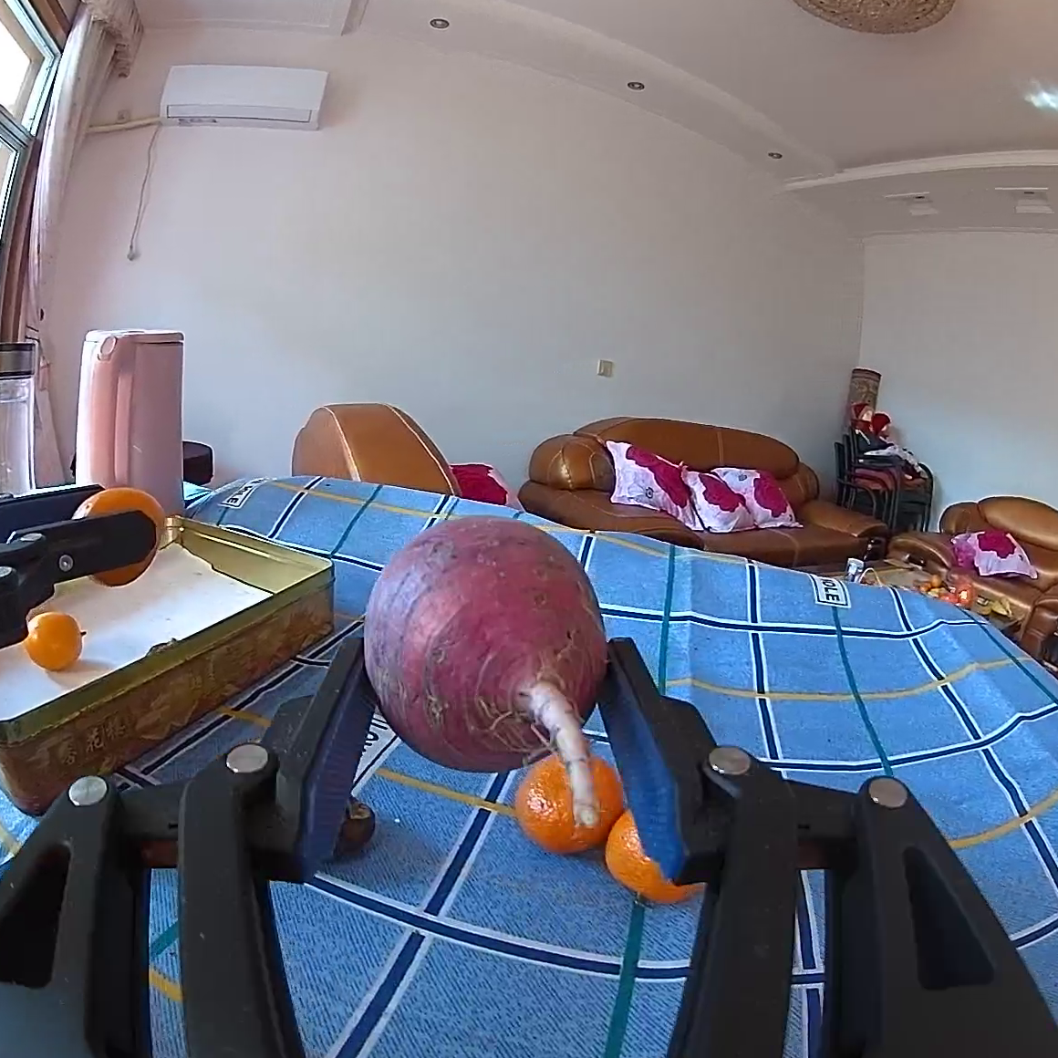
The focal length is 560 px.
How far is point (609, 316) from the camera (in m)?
2.96
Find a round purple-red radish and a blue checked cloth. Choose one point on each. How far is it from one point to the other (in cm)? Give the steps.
Round purple-red radish: pixel (484, 625), depth ~ 9.2 cm
Blue checked cloth: pixel (459, 941), depth ~ 16.1 cm
Offset in the image plane ~ 14.1 cm
Depth offset = 16.1 - 9.2 = 6.9 cm
Total distance = sqrt(offset in the image plane**2 + depth offset**2) = sqrt(14.1**2 + 6.9**2) = 15.7 cm
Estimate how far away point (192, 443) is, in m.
2.30
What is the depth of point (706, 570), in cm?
46.7
